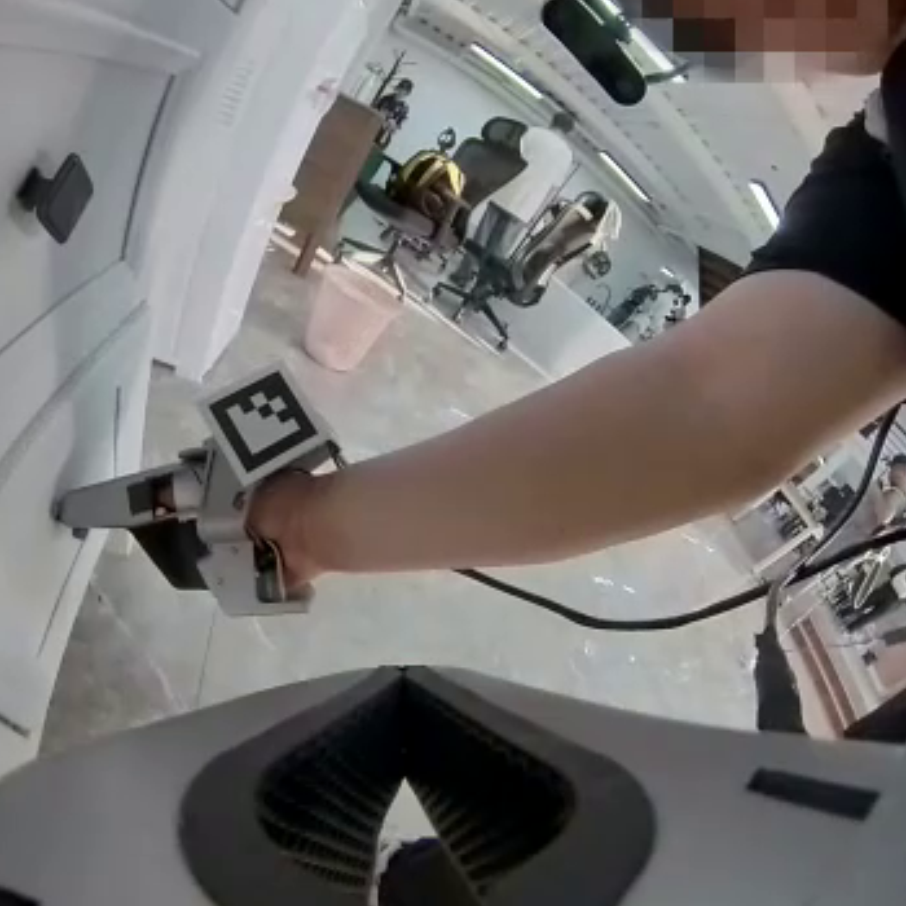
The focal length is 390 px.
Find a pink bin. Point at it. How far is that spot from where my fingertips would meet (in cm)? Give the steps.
Where the fingertips would meet: at (428, 659), depth ≈ 11.0 cm
Pink bin: at (355, 304), depth ≈ 109.4 cm
Forward = object depth - fingertip depth = 109.4 - 11.0 = 98.4 cm
Right of the fingertips ≈ -14.2 cm
Down from the fingertips ≈ -57.2 cm
Distance = √(forward² + right² + down²) = √(98.4² + (-14.2)² + (-57.2)²) = 114.7 cm
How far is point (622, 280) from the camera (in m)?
5.341
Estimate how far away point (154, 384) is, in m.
0.800
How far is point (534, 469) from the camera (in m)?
0.190
